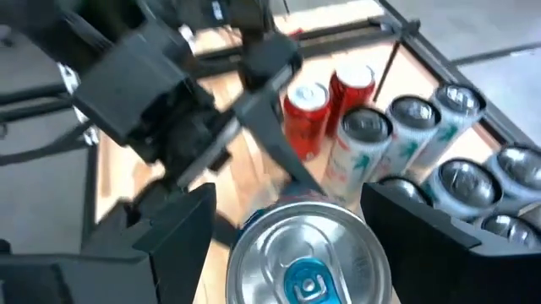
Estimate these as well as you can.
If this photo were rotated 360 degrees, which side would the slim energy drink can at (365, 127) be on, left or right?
Right
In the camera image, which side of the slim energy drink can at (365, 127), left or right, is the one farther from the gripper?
Right
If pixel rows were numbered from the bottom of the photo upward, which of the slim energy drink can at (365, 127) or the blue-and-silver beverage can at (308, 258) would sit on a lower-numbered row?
The blue-and-silver beverage can
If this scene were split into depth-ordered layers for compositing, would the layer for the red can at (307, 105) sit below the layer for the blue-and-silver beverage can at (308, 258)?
Yes
